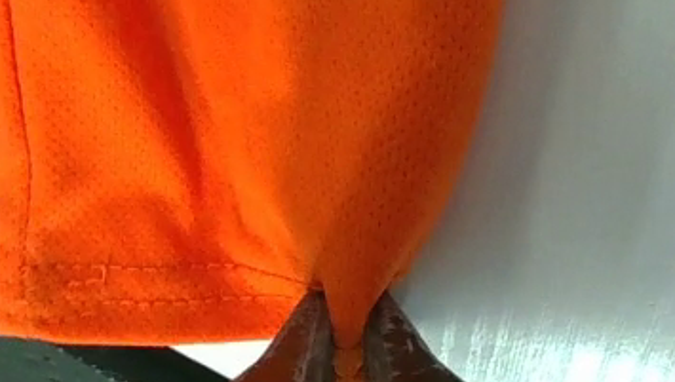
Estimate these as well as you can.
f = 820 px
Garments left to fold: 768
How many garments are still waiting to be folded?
There are 768 garments left to fold.
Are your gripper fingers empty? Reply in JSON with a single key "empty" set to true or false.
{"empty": false}
Pixel [297, 238] and pixel [617, 73]: which is further from the camera?
pixel [297, 238]
What's the distance from my viewpoint to pixel [179, 2]?
about 13.7 cm
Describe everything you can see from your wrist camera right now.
Bright orange mesh fabric with a stitched hem fills much of the view, and its lower edge is pinched between two dark gripper fingers. To the right is a smooth pale grey surface with a bright shine near the bottom. A dark area shows at the lower left corner.
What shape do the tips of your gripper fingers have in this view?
They look like dark wedges that taper upward to narrow tips.
Tell me how far into the scene the cloth at [208, 6] sits, measured from the camera.
about 13.3 cm
Which lies at the greater depth: pixel [246, 78] or pixel [347, 10]?
pixel [246, 78]
